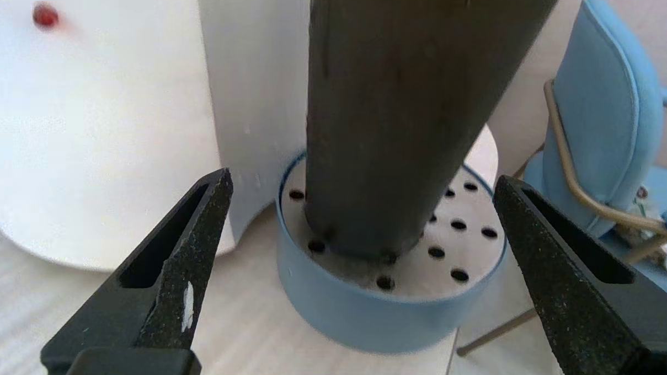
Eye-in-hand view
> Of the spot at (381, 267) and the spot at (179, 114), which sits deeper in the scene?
the spot at (381, 267)
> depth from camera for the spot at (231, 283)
20.9 centimetres
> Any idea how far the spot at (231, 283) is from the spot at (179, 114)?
10.9 centimetres
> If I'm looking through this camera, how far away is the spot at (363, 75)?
11.3 centimetres
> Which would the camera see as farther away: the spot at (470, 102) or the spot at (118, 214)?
the spot at (118, 214)
